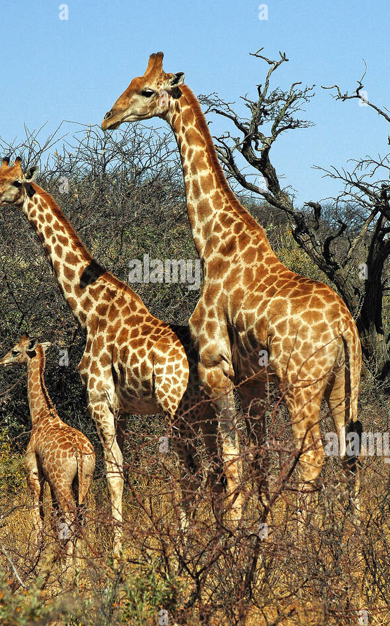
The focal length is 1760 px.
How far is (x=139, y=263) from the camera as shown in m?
21.9

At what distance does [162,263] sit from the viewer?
22.1 meters

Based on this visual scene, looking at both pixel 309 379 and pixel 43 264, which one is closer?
pixel 309 379

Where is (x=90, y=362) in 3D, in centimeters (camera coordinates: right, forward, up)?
(-94, 1589, -45)

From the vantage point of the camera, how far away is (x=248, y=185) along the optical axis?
27.7m

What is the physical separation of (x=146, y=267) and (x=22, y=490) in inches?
176

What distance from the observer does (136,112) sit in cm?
1573

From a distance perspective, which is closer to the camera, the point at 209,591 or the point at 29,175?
the point at 209,591

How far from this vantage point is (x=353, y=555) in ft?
38.5

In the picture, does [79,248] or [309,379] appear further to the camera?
[79,248]

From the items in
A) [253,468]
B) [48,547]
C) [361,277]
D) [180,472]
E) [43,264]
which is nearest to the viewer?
[253,468]

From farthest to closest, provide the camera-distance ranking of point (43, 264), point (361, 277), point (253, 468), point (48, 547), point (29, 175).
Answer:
point (361, 277), point (43, 264), point (29, 175), point (48, 547), point (253, 468)

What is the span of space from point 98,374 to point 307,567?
5.40 m

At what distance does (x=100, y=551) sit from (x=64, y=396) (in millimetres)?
8763

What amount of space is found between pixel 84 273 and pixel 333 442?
403cm

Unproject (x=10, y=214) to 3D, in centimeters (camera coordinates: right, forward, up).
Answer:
(-244, 2320, 130)

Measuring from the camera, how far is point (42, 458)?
15447 mm

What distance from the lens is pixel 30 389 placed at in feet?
56.7

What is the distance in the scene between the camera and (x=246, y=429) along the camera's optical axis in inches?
555

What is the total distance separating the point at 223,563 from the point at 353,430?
360 centimetres

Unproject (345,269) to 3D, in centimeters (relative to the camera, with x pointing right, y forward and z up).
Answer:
(229, 2688, 66)

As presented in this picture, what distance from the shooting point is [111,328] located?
52.5ft

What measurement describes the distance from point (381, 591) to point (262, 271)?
341 centimetres
